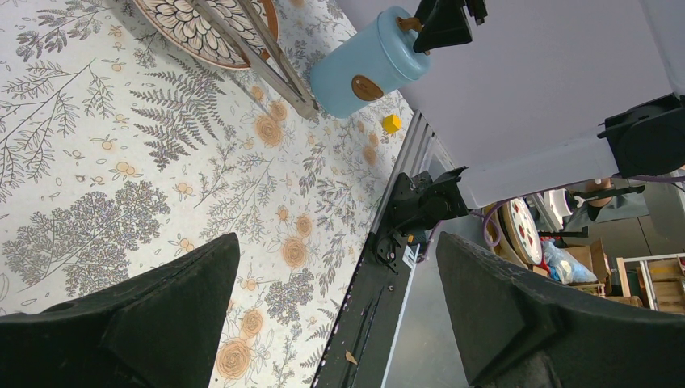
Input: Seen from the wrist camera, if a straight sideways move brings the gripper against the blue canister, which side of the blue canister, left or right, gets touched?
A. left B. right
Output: A
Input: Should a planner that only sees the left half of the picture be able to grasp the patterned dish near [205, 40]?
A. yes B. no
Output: A
